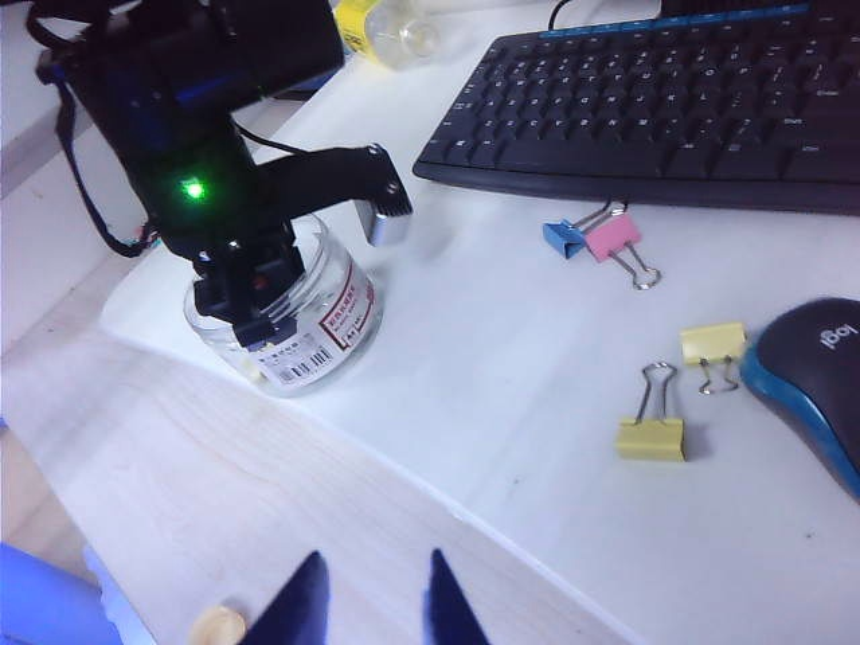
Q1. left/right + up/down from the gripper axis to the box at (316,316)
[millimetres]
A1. Left: 63mm, down: 94mm.

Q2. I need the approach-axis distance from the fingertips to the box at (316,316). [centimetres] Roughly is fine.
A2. 23cm.

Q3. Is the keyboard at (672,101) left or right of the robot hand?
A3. Right.

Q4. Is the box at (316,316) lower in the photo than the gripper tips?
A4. No.

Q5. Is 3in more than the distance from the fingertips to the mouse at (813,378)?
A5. No.

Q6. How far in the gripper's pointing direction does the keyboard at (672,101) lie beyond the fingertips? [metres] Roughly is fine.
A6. 0.31m.

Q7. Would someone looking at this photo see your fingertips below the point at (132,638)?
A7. No.

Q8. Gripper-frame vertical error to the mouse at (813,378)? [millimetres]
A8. Down: 45mm.

